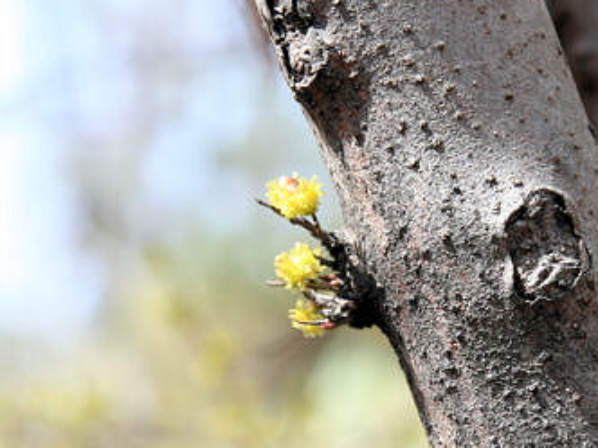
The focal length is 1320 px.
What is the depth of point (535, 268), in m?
0.279
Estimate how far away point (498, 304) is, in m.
0.280
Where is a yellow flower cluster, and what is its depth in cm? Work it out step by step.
Position in the image: (303, 256)
Endpoints: (292, 177), (316, 337)
Size in the image = sqrt((316 - 292)^2 + (337 - 177)^2) = 162 px
Actual size: about 3.8 cm
Depth = focal length * actual size / size in the image = 1320 * 3.8 / 162 = 31.0 cm
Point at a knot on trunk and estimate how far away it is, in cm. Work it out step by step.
Position in the image: (544, 249)
Endpoints: (537, 189), (552, 299)
Size in the image = sqrt((552 - 537)^2 + (299 - 189)^2) = 111 px
Actual size: about 2.4 cm
Depth = focal length * actual size / size in the image = 1320 * 2.4 / 111 = 28.5 cm
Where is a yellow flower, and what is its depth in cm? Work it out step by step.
Position in the image: (294, 195)
Endpoints: (267, 193), (323, 195)
Size in the image = sqrt((323 - 267)^2 + (195 - 193)^2) = 56 px
Actual size: about 1.3 cm
Depth = focal length * actual size / size in the image = 1320 * 1.3 / 56 = 30.6 cm
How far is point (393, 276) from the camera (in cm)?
29.1
